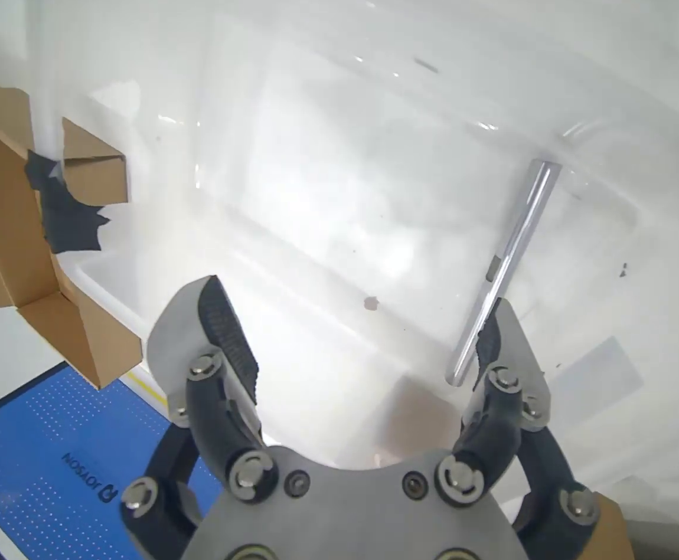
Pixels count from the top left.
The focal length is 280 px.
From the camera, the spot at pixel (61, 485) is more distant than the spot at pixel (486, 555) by 106 cm.
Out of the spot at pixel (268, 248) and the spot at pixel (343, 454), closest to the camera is the spot at pixel (268, 248).
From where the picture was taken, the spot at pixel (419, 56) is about 14 cm away.
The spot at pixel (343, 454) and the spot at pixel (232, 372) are 27 cm apart.
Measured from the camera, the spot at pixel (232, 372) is 9 cm away.
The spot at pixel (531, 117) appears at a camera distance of 13 cm.
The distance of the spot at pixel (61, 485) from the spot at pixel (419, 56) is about 195 cm.
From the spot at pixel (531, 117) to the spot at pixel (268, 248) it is 18 cm.
